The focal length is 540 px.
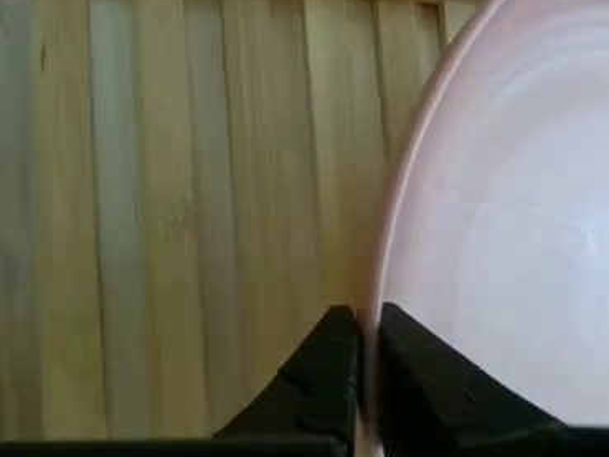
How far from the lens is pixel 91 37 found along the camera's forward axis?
5.88 inches

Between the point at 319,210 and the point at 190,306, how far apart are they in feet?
0.16

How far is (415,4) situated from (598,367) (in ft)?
0.43

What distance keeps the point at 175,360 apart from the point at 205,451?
0.386 feet

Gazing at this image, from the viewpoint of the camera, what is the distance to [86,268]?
0.467 feet

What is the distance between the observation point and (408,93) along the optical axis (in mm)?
182

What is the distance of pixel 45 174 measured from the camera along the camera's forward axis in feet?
0.47

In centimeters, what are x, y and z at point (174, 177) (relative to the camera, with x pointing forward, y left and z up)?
(15.3, 3.7, 1.4)

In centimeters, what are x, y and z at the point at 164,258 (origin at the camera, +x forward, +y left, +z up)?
(14.9, 3.9, -0.8)

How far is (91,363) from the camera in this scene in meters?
0.14

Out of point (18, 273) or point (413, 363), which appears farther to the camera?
point (18, 273)

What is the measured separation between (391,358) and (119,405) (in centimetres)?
9.0

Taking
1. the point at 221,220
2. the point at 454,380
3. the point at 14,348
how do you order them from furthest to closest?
the point at 221,220, the point at 14,348, the point at 454,380

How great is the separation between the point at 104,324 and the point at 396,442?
0.09 meters

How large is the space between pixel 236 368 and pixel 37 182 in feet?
0.24

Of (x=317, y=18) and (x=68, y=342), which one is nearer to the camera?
(x=68, y=342)

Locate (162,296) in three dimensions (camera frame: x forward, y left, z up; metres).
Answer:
(0.148, 0.039, -0.019)

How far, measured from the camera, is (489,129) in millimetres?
127

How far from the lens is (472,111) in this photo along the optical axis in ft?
0.40

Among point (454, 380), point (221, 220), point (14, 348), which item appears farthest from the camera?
point (221, 220)

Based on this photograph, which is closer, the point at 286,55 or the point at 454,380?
the point at 454,380

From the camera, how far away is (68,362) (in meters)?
0.14

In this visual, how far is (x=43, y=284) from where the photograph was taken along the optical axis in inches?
5.45
